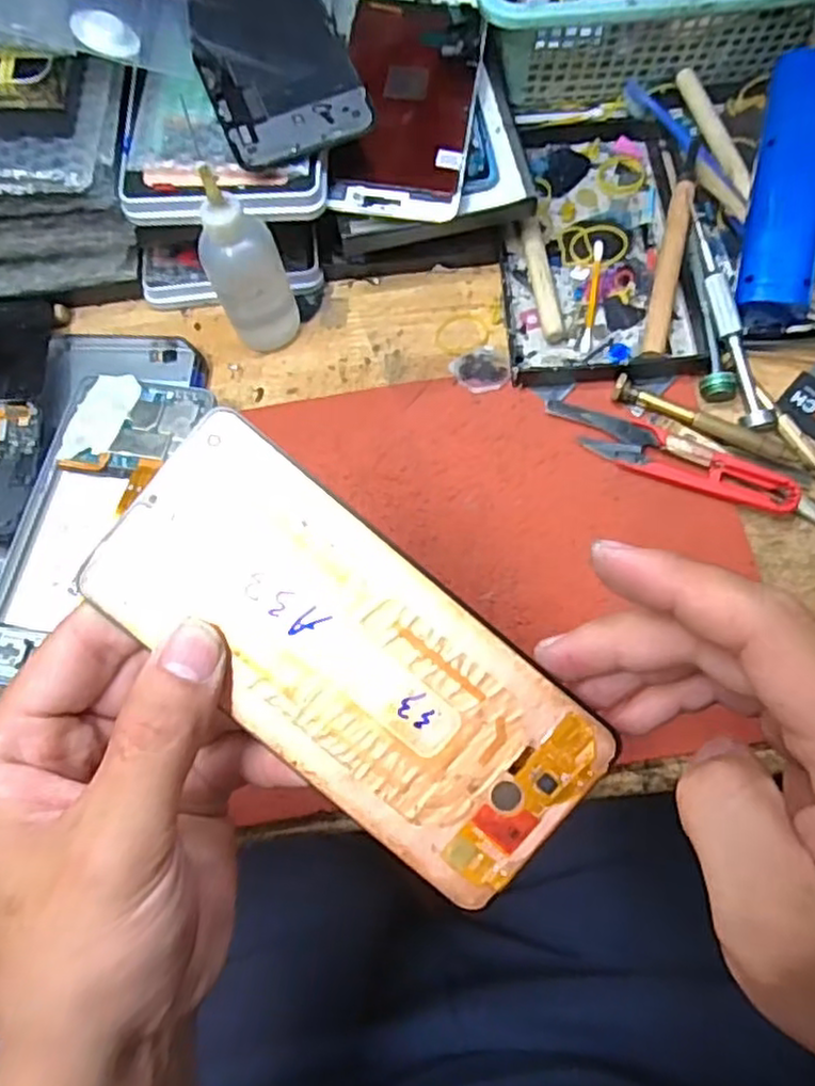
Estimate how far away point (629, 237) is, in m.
0.390
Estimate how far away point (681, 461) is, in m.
0.343
